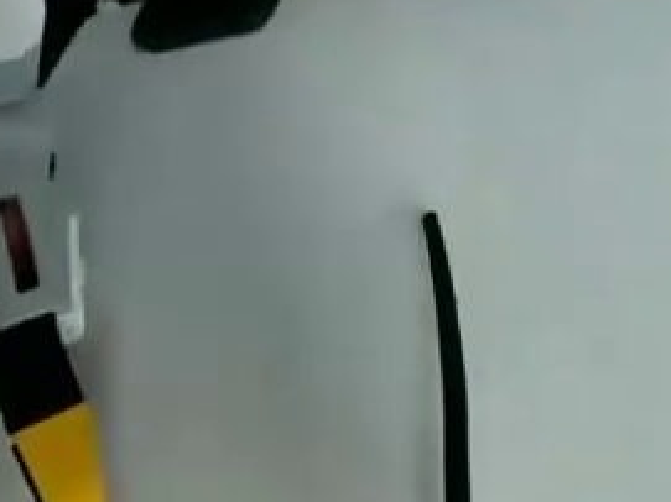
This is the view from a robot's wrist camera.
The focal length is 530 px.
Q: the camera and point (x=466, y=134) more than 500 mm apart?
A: nope
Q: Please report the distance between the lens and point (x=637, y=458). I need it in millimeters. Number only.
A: 125
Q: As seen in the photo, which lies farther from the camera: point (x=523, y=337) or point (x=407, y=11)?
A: point (x=407, y=11)
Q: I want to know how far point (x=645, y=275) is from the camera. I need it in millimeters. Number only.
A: 164
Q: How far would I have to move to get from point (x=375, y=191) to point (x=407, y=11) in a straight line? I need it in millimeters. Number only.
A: 166
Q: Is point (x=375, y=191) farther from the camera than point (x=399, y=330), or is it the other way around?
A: point (x=375, y=191)
